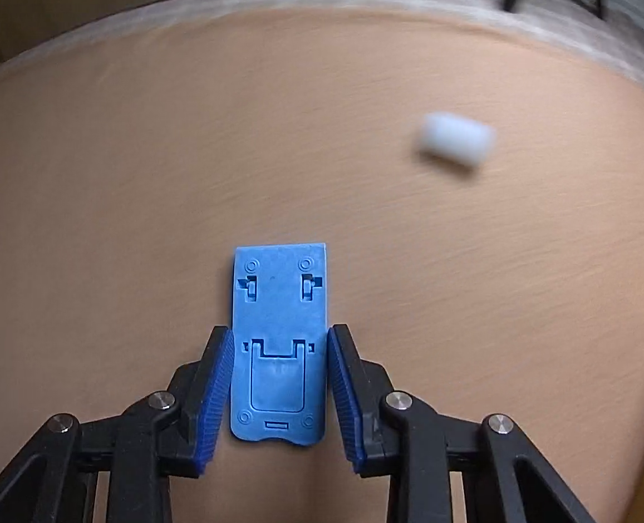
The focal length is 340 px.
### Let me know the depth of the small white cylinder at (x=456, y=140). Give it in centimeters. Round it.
14

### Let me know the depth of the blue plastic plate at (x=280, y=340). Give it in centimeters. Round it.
12

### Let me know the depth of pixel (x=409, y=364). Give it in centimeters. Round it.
12

